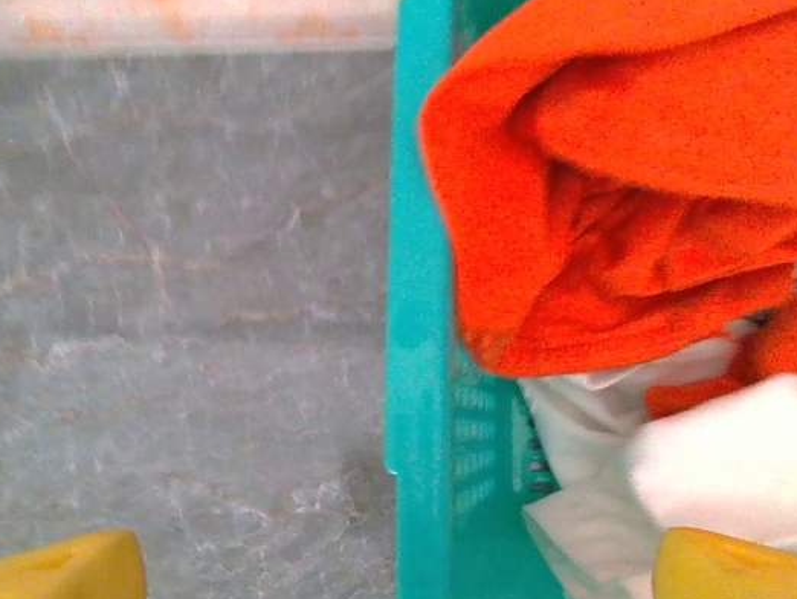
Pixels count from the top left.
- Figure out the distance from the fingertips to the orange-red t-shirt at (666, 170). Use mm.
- 117 millimeters.
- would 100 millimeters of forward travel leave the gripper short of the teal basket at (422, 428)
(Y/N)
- N.
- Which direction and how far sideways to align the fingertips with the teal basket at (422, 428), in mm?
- 6 millimeters to the right.
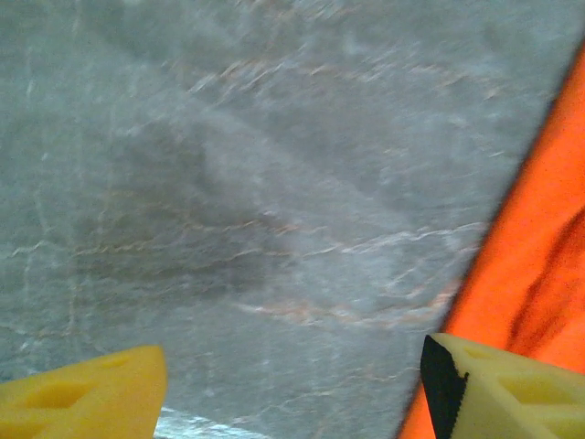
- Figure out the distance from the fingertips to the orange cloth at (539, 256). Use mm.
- 156 millimeters.
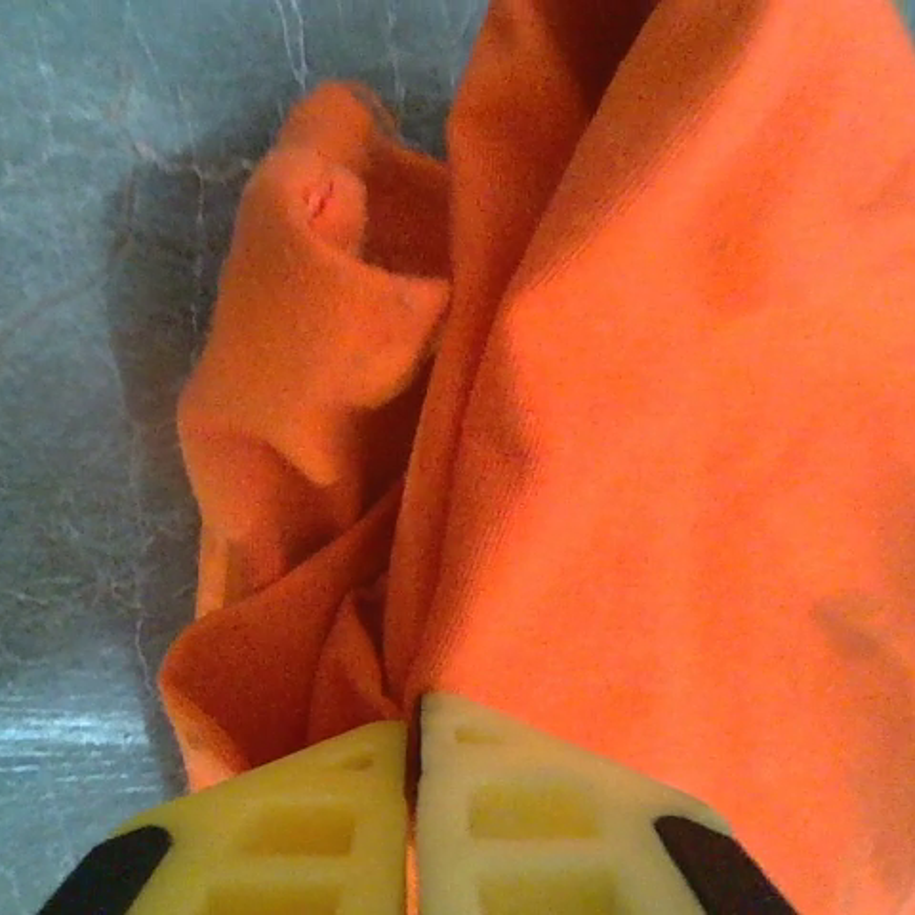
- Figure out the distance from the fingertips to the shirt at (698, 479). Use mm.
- 88 millimeters.
